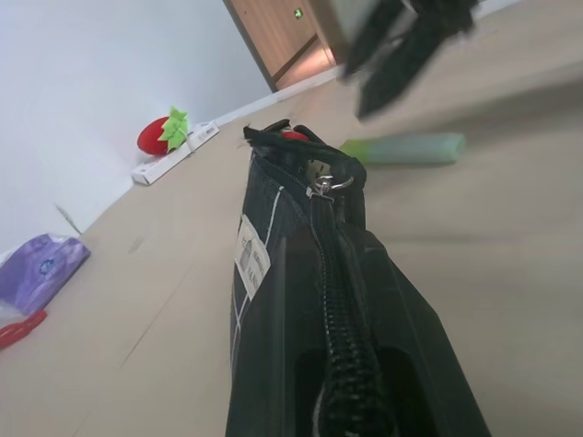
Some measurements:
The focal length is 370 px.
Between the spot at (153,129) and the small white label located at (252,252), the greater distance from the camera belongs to the spot at (153,129).
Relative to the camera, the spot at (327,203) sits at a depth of 9 centimetres.
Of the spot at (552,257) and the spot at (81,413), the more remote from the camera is the spot at (81,413).
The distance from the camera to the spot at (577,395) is 13 centimetres.
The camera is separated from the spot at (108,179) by 71 centimetres.
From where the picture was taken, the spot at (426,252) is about 21 centimetres away.
